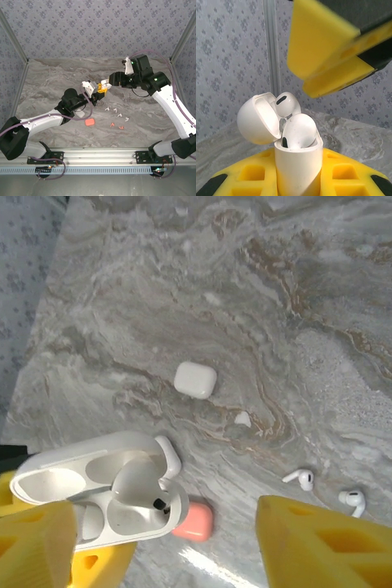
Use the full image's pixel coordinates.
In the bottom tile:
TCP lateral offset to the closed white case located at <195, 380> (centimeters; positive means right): +4.5
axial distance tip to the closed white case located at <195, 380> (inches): 12.6
